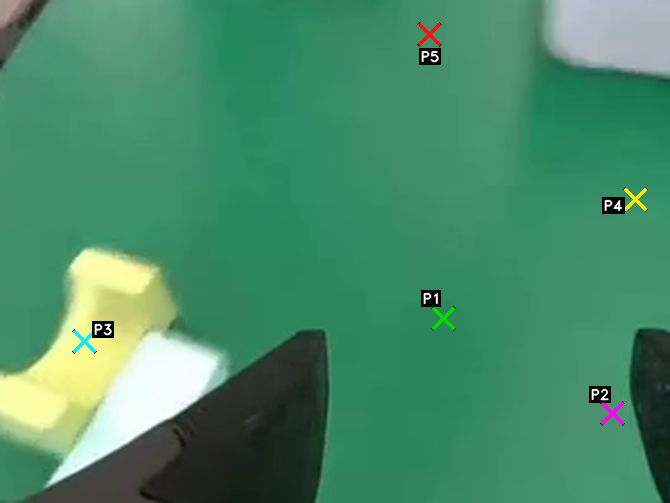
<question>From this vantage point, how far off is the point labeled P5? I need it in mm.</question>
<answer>355 mm</answer>
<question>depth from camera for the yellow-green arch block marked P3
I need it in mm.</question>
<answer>249 mm</answer>
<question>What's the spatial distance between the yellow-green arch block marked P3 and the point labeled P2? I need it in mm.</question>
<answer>176 mm</answer>
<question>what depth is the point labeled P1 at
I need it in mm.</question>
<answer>262 mm</answer>
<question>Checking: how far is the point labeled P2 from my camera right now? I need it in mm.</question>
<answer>235 mm</answer>
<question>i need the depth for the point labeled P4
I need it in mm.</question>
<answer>283 mm</answer>
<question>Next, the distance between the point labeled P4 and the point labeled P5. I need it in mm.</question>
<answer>134 mm</answer>
